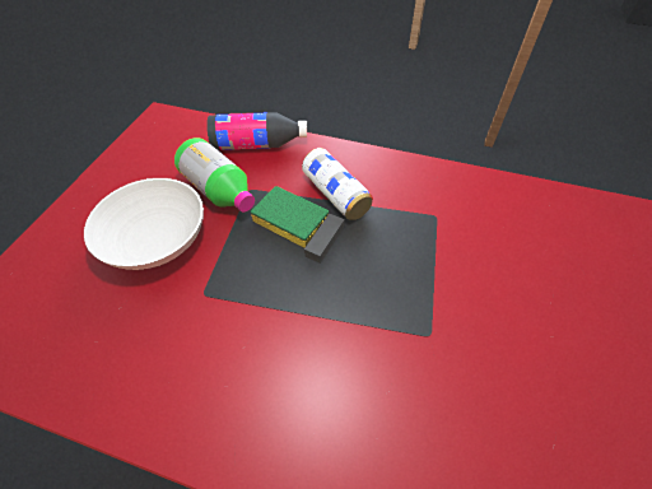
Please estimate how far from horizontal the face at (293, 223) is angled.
~1°
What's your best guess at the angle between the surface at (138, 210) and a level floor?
~37°
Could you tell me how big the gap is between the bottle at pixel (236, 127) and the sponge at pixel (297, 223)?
~10.7 cm
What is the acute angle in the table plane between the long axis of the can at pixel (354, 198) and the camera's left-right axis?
~56°
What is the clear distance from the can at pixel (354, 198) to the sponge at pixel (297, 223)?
~1.6 cm
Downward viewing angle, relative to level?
~53°
